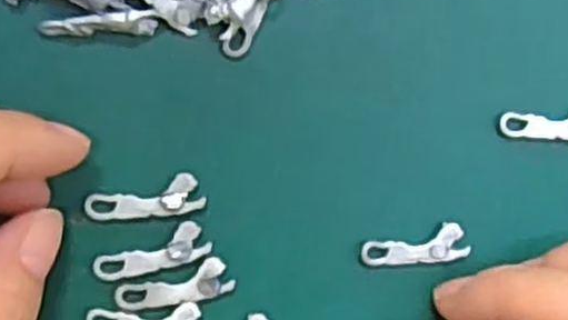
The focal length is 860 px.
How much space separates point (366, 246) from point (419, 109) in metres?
0.039

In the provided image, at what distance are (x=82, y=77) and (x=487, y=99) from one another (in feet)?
0.342

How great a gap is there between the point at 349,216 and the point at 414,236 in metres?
0.018

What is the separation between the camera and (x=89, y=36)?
0.212m

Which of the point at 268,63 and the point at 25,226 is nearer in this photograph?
the point at 25,226

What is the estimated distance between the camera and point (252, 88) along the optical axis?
0.220 meters

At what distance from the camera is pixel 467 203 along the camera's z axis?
22.6 centimetres

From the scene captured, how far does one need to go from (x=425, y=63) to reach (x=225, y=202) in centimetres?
6.4

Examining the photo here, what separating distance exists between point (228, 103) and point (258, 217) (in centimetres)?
3.0

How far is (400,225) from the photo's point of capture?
0.225 meters

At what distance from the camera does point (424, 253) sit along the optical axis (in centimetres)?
22.4

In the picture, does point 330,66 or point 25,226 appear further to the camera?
point 330,66

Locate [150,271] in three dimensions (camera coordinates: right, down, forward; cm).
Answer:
(-3.3, 2.8, 21.8)

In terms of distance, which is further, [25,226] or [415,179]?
[415,179]

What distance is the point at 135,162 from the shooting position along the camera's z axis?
0.712ft

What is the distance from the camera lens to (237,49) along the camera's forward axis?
217 mm

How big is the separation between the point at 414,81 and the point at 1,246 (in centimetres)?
10.9

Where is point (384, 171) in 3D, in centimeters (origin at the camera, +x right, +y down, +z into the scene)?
(2.6, 0.3, 22.5)

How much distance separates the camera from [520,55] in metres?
0.227

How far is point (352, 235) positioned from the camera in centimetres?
22.5

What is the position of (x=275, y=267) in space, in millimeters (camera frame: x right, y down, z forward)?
(-2, 28, 222)
